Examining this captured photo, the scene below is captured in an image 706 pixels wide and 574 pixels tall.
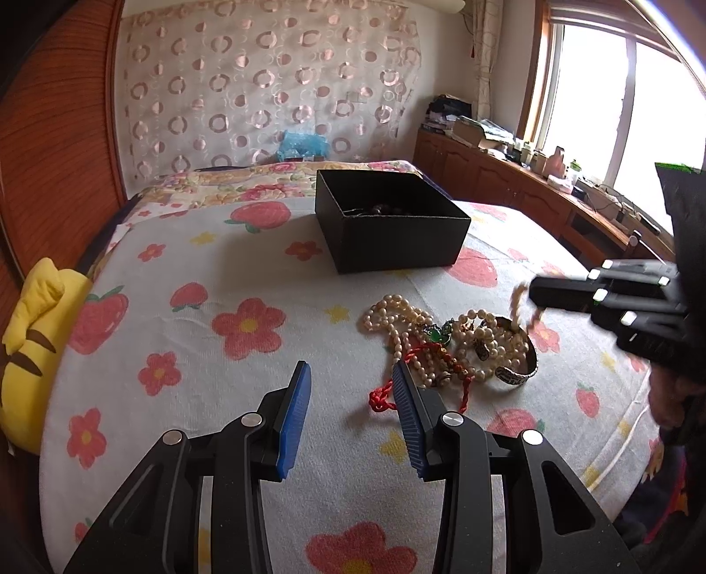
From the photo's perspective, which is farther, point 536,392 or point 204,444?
point 536,392

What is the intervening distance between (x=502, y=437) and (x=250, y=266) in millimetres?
230

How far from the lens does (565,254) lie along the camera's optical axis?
357mm

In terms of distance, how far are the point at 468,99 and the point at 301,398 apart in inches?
98.39

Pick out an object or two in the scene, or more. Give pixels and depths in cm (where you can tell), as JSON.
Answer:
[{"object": "silver bangle", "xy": [519, 375]}, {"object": "wooden headboard", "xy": [53, 155]}, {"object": "white sheet", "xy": [221, 309], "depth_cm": 19.3}, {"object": "wooden cabinet", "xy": [508, 186], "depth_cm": 129.8}, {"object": "red cord", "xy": [380, 398]}, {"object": "yellow plush toy", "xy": [31, 345]}]

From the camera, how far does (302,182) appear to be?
3.745 feet

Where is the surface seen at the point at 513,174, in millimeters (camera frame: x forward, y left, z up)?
(1240, -923, 722)

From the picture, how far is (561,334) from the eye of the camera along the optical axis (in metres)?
0.21

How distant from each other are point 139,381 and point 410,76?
2399 mm

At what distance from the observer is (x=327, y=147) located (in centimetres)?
186.0

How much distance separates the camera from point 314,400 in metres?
0.15

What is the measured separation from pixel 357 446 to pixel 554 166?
178.5 centimetres

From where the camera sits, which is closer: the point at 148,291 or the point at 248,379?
the point at 248,379

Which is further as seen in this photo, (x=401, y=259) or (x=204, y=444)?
(x=401, y=259)

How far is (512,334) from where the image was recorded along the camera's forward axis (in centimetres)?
18.1

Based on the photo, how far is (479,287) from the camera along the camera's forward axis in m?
0.25

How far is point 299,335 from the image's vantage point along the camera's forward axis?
0.606ft

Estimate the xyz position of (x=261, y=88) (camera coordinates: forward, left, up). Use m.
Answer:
(1.396, 0.642, 1.492)
